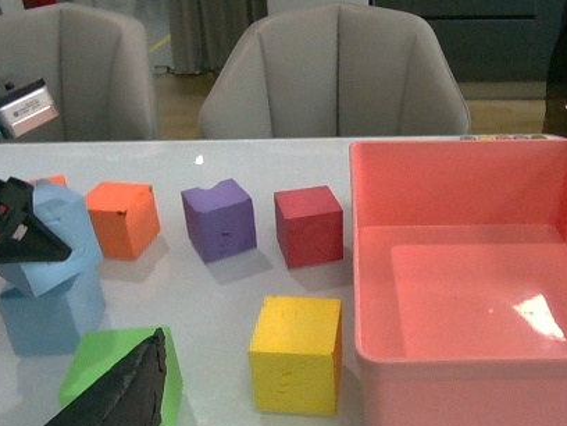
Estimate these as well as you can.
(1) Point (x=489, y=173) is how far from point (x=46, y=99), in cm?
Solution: 43.4 cm
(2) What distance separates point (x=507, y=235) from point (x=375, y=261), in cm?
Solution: 15.6 cm
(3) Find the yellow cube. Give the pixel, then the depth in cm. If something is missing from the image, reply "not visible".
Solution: (x=296, y=355), 37.7 cm
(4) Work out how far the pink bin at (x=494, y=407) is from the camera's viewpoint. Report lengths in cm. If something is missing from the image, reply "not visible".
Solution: 32.3 cm
